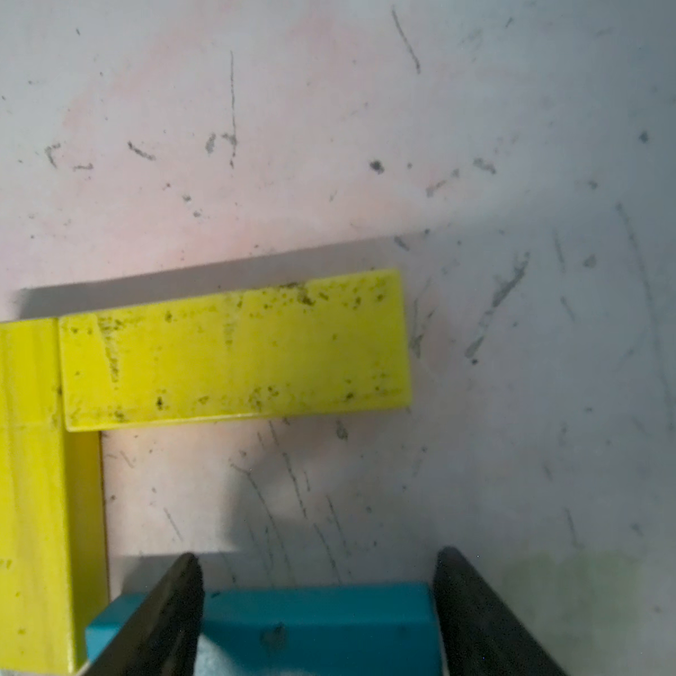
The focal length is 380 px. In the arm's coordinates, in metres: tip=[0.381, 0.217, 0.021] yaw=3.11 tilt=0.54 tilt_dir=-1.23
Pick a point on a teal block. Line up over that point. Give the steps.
Teal block: at (319, 632)
Where the gripper would land: (317, 549)
Offset right in the image ≈ 0.002 m
Offset up in the image ≈ -0.012 m
Image right, in the arm's axes = (cos(yaw), sin(yaw)) = (cos(3.11), sin(3.11)) = (-1.000, 0.032)
Image up, in the arm's axes = (-sin(yaw), cos(yaw)) = (-0.032, -1.000)
Move = offset right * image right + offset up * image up = 0.002 * (-1.000, 0.032) + (-0.012) * (-0.032, -1.000) = (-0.002, 0.012) m
New position = tip + move = (0.381, 0.217) + (-0.002, 0.012) = (0.379, 0.229) m
Length of the move = sqrt((-0.002)^2 + 0.012^2) = 0.012 m
Already lined up (within 0.02 m)? 0.012 < 0.02, so yes
